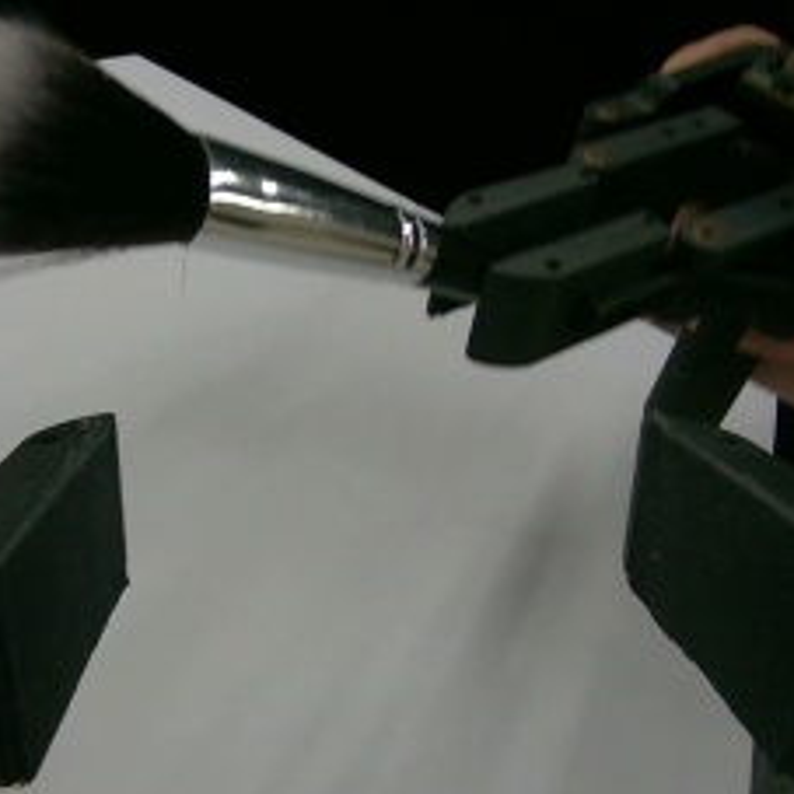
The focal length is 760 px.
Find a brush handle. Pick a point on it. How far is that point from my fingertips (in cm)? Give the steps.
Where the fingertips would meet: at (382, 460), depth ≈ 11.4 cm
Brush handle: at (285, 208), depth ≈ 11.3 cm
Ahead = object depth - fingertip depth = 11.3 - 11.4 = -0.1 cm
Right of the fingertips ≈ -1.4 cm
Down from the fingertips ≈ -3.8 cm
Distance = sqrt(ahead^2 + right^2 + down^2) = sqrt((-0.1)^2 + (-1.4)^2 + (-3.8)^2) = 4.1 cm
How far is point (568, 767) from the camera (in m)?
0.23
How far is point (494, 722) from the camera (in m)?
0.24
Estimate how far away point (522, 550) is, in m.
0.30
